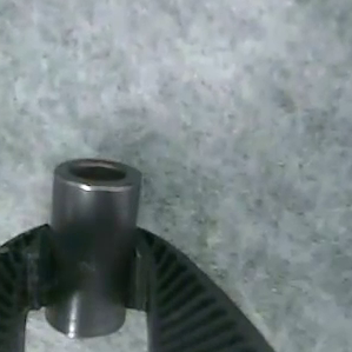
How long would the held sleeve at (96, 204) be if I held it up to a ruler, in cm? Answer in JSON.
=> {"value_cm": 3.9}
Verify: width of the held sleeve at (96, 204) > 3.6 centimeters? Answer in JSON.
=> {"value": false}
